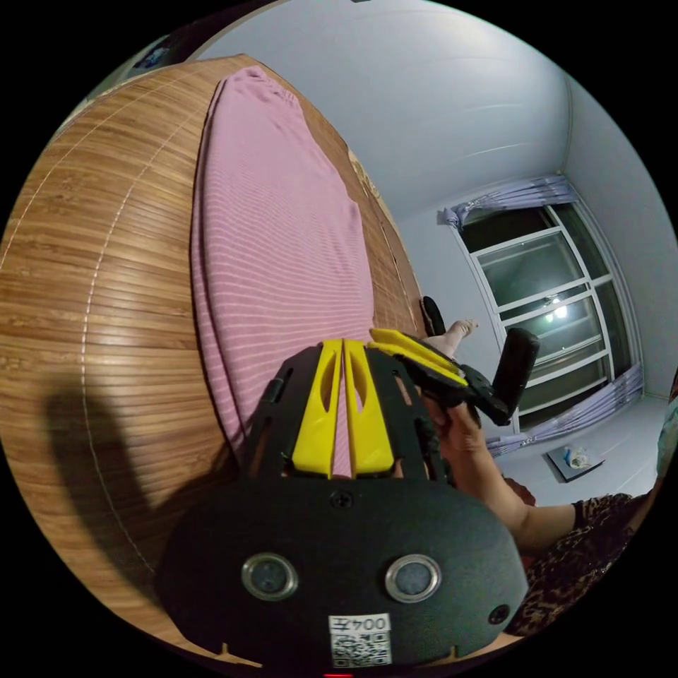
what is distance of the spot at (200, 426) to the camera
0.08 metres.
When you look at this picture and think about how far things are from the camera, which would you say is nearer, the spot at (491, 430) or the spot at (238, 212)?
The spot at (238, 212).
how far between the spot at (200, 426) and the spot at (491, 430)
2.35 metres.
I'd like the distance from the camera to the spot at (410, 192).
1.74 metres.
